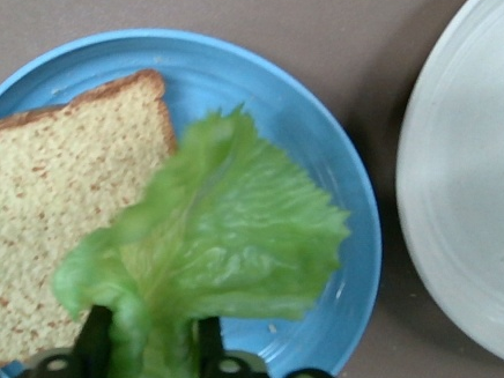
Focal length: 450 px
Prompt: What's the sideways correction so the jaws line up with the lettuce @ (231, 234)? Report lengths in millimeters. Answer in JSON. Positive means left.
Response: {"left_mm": -25}

